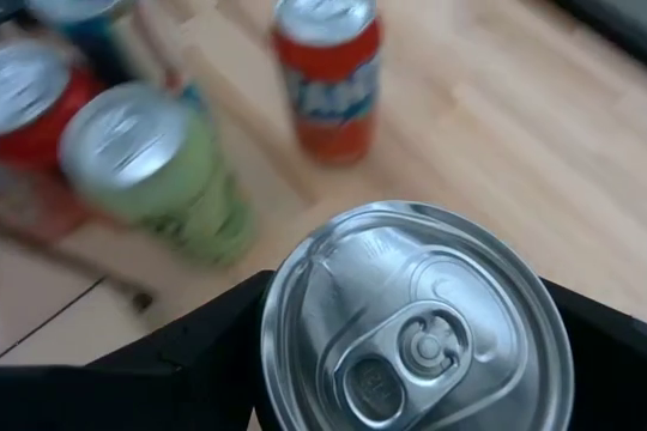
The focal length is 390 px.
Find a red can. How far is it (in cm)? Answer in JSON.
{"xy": [327, 34], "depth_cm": 20.2}
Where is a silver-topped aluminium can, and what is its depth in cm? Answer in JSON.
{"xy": [415, 339], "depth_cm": 6.6}
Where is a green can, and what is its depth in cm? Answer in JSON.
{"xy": [145, 169], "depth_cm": 17.0}
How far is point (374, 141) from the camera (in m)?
0.320
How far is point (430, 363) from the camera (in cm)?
6.4
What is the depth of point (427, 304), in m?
0.068
